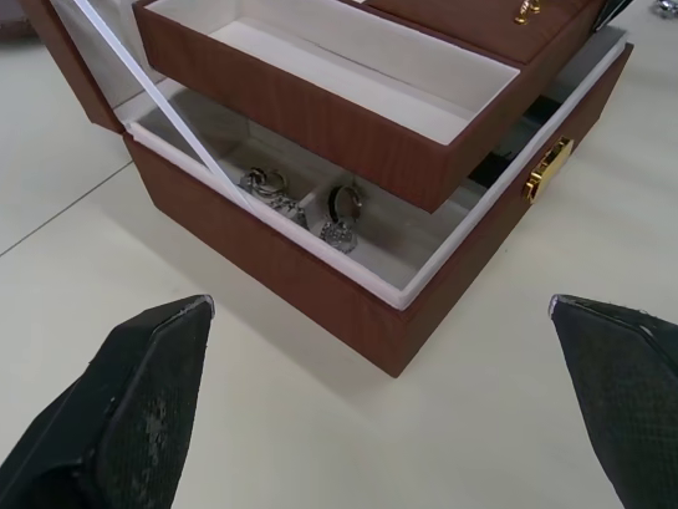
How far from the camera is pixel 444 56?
0.656 ft

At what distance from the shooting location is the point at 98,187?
0.980 ft

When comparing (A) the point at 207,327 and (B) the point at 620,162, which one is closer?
(A) the point at 207,327

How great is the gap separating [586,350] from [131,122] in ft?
0.75

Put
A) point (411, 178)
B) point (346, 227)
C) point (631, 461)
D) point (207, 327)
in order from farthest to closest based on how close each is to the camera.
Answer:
1. point (346, 227)
2. point (411, 178)
3. point (207, 327)
4. point (631, 461)

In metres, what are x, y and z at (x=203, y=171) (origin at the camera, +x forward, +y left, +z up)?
(0.216, 0.059, 0.036)

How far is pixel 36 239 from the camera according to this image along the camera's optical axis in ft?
0.92

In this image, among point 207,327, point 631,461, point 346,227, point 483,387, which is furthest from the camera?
point 346,227

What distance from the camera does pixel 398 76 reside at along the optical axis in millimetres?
217

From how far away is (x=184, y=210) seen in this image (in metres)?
0.25

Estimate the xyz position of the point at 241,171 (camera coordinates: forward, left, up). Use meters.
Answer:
(0.292, 0.057, 0.049)

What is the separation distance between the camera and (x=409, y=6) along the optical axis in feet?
0.72

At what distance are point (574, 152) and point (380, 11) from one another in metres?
0.16

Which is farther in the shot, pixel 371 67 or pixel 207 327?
pixel 371 67

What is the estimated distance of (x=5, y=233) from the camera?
285 millimetres

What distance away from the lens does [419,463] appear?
0.20 metres

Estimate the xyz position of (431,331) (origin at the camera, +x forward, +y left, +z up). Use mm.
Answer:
(222, -42, -35)

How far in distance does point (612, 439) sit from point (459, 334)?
151 millimetres

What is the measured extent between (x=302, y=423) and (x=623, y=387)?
0.15 meters

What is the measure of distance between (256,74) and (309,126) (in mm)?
29

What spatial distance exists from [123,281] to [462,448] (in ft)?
0.61

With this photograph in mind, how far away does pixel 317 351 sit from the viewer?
22.8 cm

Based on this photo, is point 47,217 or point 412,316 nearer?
point 412,316
